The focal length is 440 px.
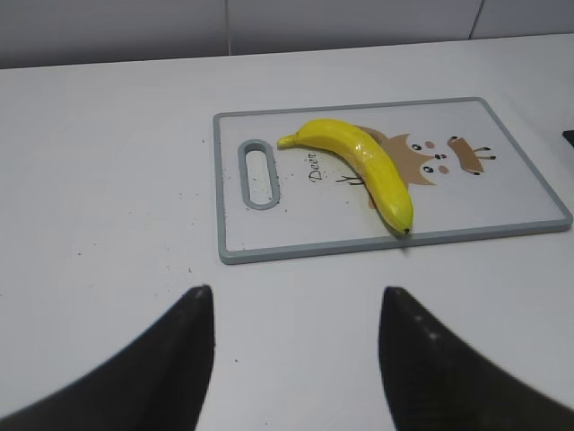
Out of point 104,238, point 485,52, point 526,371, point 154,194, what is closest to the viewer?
point 526,371

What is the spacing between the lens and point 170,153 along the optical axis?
0.52 metres

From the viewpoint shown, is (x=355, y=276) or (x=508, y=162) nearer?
(x=355, y=276)

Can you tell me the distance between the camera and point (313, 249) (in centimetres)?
42.6

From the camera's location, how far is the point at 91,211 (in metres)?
0.45

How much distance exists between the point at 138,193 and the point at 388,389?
0.41 meters

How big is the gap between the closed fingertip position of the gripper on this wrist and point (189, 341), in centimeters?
3.5

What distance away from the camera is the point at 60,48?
2.152ft

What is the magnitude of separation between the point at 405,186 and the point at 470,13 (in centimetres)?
37.6

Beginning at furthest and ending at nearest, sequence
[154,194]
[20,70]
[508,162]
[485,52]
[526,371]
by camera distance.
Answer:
[485,52] > [20,70] > [508,162] > [154,194] > [526,371]

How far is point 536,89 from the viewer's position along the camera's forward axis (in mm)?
629

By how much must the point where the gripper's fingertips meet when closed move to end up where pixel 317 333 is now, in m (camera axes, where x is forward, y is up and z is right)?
(0.254, -0.079, 0.021)

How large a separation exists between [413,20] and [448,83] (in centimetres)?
13.2

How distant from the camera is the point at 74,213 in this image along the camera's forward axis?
1.480 ft

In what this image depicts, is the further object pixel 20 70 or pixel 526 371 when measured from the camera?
pixel 20 70

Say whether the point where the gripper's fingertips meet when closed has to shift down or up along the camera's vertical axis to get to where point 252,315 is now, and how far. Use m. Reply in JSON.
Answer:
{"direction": "down", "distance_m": 0.066}

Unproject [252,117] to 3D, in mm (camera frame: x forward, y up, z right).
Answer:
(564, 109, -48)

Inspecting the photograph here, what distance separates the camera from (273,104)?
0.59 m

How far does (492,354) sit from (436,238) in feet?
0.39

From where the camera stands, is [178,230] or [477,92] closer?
[178,230]

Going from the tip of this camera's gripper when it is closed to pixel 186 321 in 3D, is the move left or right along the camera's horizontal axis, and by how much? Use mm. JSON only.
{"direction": "left", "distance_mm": 24}

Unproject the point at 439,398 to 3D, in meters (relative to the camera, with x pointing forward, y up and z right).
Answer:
(0.078, -0.034, 0.026)

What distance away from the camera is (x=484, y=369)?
0.08 m

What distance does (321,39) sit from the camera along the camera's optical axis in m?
0.69

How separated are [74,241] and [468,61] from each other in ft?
1.95

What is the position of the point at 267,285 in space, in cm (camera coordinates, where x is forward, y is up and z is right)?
(40.4, -7.6, -2.0)

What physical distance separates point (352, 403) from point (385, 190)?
20.2 cm
